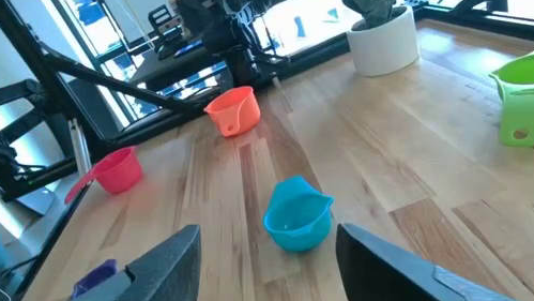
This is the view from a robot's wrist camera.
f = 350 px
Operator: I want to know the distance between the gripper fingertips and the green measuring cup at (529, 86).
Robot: 335 mm
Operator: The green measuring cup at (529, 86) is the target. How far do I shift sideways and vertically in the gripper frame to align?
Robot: 249 mm right; 25 mm up
